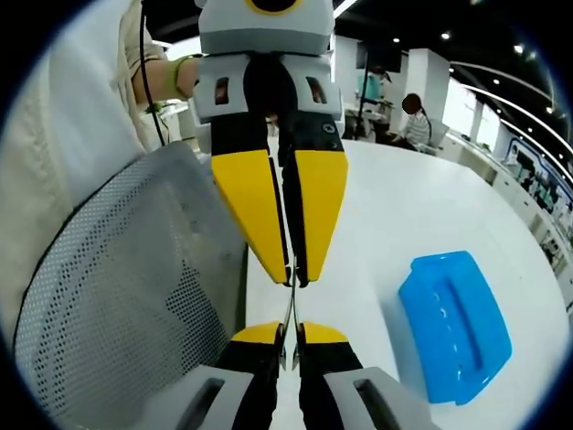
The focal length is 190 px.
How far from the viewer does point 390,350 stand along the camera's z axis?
0.452 feet

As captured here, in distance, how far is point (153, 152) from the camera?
156mm

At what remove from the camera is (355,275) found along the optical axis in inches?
8.47

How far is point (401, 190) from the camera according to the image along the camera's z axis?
0.39 meters

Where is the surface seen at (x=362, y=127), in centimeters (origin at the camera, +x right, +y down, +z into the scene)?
(93.2, -110.2, 209.8)

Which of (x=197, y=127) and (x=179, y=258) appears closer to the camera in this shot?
(x=197, y=127)

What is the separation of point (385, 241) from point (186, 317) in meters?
0.28

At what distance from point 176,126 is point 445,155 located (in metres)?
4.65

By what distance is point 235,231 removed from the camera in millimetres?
253

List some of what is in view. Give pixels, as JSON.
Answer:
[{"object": "thin metal tweezers", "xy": [289, 310]}]

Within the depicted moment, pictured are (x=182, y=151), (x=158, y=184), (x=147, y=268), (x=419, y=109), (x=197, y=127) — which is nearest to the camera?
(x=197, y=127)

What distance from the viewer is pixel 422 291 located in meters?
0.15

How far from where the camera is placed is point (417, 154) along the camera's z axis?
0.68 metres

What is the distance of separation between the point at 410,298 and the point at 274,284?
156mm

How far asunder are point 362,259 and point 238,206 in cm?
21.7

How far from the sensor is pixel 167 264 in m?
0.15

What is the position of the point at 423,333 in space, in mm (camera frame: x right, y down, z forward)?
(140, 117, 130)
